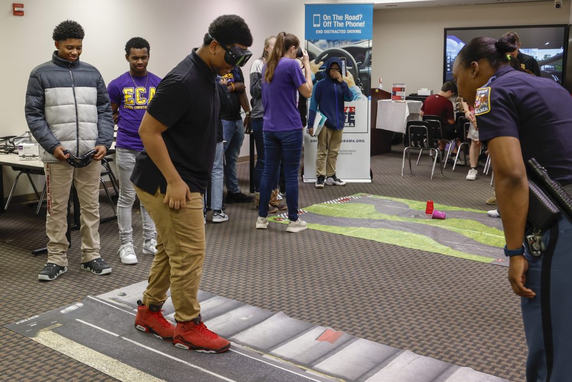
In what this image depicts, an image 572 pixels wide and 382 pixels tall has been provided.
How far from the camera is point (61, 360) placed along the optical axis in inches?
99.6

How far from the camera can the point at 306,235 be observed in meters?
4.73

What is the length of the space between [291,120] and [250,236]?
0.99 m

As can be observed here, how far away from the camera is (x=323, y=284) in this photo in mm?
3582

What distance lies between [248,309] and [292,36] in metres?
2.31

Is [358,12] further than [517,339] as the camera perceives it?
Yes

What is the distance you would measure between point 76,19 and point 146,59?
2681 mm

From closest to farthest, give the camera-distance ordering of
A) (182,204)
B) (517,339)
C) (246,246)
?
(182,204), (517,339), (246,246)

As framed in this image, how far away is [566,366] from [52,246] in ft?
10.00

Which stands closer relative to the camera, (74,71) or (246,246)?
(74,71)

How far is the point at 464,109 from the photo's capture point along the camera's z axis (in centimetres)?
787

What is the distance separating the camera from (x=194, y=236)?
8.09ft

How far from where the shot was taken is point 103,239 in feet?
15.0

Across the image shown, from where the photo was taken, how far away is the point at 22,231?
15.8ft

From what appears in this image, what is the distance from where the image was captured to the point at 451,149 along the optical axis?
29.3 ft

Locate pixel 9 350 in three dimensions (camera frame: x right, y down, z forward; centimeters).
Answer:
(-125, 72, 262)

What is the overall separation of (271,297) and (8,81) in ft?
12.5

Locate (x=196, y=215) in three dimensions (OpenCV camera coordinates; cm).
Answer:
(-38, 11, 247)

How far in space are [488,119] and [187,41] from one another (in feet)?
21.4

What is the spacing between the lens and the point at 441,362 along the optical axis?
2.56 m

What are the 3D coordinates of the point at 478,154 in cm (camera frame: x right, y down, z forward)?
(253, -48, 756)

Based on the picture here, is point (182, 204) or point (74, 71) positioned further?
point (74, 71)

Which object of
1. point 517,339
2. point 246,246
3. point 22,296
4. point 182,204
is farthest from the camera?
point 246,246
